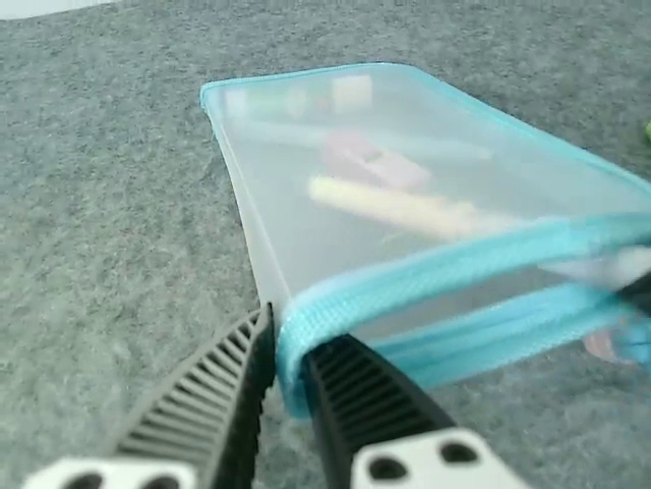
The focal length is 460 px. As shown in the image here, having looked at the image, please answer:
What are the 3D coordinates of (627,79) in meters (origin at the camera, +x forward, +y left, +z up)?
(0.272, -0.179, 0.098)

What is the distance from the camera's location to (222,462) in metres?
0.076

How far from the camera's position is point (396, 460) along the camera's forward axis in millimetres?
73

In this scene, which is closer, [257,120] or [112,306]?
[112,306]

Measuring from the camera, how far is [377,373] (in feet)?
0.317

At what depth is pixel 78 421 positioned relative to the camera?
184 mm

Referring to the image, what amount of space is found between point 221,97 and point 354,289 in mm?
201

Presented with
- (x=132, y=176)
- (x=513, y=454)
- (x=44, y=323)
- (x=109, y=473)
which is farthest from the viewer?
(x=132, y=176)

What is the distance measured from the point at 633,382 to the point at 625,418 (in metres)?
0.015

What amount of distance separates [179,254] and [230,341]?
0.128 meters

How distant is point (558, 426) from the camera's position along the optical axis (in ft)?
0.581

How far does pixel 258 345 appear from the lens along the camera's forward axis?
106 millimetres

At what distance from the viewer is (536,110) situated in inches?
10.34

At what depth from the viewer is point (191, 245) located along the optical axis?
0.225 m

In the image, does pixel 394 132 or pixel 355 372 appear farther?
pixel 394 132

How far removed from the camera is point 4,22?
0.329m

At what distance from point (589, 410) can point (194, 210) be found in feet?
0.647

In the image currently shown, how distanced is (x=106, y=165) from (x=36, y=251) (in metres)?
0.058

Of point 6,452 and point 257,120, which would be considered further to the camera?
point 257,120

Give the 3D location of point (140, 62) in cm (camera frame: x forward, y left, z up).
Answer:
(29.8, 11.9, 11.9)

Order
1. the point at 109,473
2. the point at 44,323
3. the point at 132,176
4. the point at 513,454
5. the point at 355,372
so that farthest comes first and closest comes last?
the point at 132,176, the point at 44,323, the point at 513,454, the point at 355,372, the point at 109,473

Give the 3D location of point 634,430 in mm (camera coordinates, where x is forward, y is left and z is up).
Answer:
(175, -118, -70)

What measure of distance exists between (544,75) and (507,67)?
22 mm
